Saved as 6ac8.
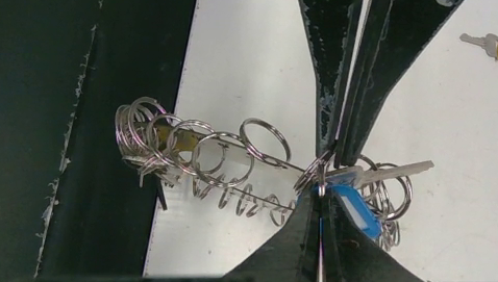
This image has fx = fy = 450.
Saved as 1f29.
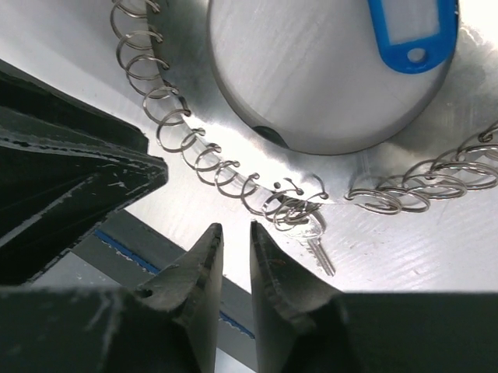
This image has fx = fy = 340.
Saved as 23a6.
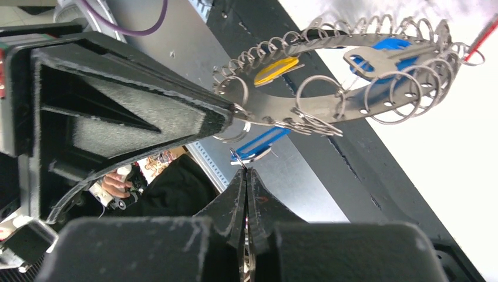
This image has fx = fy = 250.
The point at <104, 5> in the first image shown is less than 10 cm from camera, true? no
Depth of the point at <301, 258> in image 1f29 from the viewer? 20.0 cm
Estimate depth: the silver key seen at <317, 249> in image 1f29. 19.0 cm
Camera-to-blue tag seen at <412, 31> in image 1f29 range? 10.8 cm
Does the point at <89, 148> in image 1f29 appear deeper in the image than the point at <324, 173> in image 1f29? no
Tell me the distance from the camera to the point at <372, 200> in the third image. 32.1 cm
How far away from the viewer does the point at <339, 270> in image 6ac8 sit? 8.1 cm
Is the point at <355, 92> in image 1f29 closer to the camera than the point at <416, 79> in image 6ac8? yes
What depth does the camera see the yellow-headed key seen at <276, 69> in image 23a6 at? 19.1 cm
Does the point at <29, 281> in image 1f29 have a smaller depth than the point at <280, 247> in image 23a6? no
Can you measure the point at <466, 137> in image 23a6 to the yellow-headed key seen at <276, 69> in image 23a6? 16.7 cm
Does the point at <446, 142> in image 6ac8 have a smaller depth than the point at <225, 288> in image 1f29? no
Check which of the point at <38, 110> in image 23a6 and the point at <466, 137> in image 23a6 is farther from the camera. the point at <466, 137> in image 23a6
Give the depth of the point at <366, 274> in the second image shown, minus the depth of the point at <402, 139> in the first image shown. -19.2 cm
